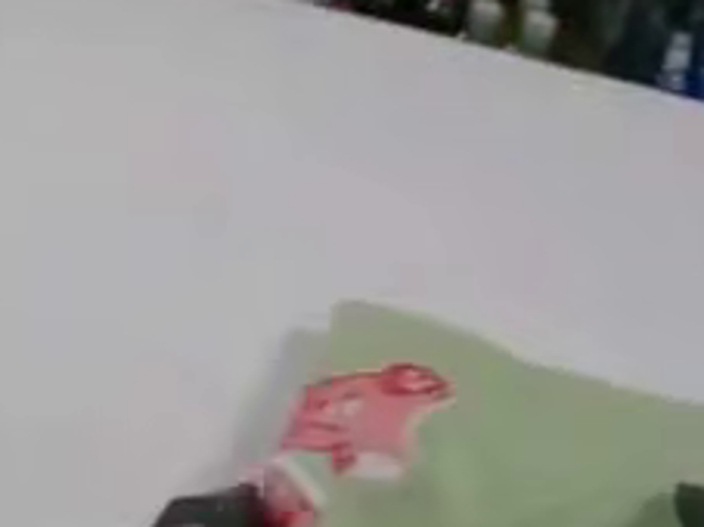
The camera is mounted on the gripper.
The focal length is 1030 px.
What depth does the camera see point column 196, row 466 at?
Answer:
Approx. 26.9 centimeters.
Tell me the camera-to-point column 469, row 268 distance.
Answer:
Approx. 37.1 centimeters.
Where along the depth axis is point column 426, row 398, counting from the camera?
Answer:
Approx. 29.4 centimeters.
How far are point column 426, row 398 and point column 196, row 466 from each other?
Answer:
Approx. 6.8 centimeters.
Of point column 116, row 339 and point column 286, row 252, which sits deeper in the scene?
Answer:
Point column 286, row 252.
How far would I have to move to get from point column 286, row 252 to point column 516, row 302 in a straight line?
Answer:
Approx. 8.2 centimeters.
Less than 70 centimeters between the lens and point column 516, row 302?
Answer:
Yes.
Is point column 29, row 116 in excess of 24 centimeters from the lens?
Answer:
Yes.
